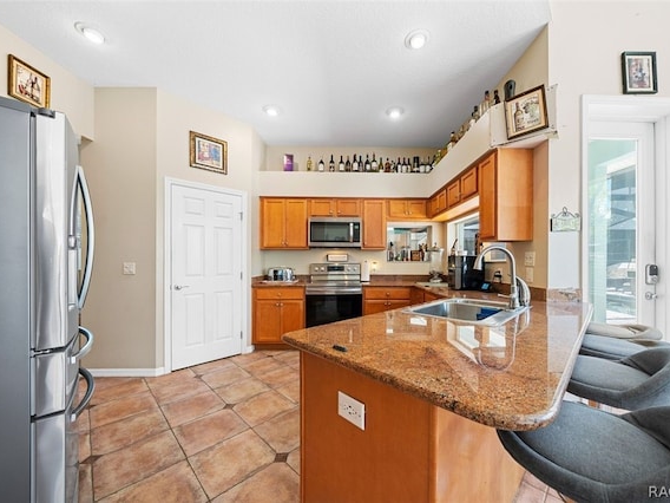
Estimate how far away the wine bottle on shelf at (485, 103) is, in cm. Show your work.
Opposite edges: (489, 90), (481, 115)
Physical size ~ 23.5 cm
Size in the image = sqrt((489 - 481)**2 + (115 - 90)**2) = 26 px
Focal length ~ 280 px
Depth = focal length * physical size / size in the image = 280 * 23.5 / 26 = 253.1 cm
